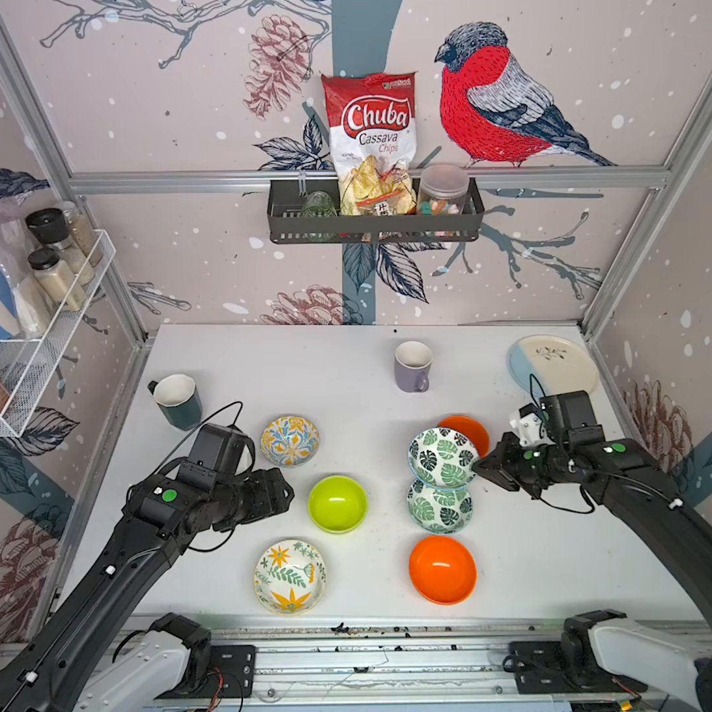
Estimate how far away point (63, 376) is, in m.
0.966
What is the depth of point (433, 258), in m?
1.155
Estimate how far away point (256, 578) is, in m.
0.798
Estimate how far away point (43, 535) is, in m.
0.888
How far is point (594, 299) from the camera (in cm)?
120.8
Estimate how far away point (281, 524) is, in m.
0.903
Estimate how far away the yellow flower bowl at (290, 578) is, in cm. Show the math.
Physical size ≈ 12.1 cm
Edge pixels: (258, 562), (322, 594)
Size in the image = √((322 − 258)² + (594 − 562)²) = 72 px
Focal length ≈ 470 px
Distance from the camera = focal length × physical size ÷ size in the image = 470 × 12.1 ÷ 72 = 79.0 cm
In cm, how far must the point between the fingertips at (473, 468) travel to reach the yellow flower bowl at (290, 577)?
37.1
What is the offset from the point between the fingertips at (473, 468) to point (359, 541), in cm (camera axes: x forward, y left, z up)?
6.8, 19.3, -15.0
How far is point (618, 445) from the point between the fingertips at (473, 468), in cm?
26.3
